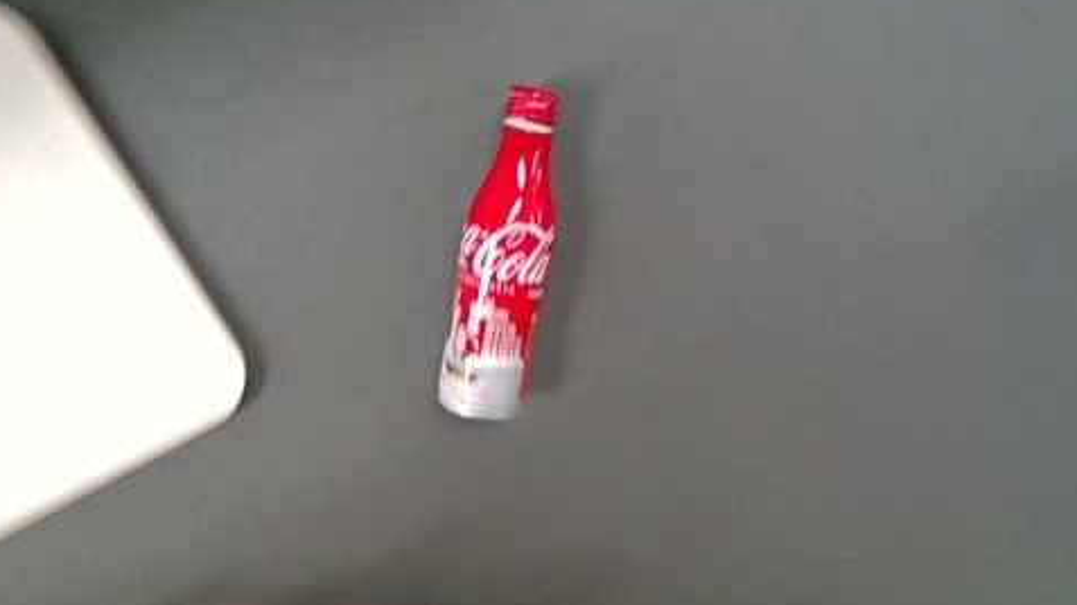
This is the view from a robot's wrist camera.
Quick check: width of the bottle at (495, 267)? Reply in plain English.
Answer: Best guess: 4.8cm.
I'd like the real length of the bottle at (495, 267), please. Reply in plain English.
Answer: 18.4cm or so.
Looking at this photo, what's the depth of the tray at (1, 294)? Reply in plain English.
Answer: That's 52.9cm.
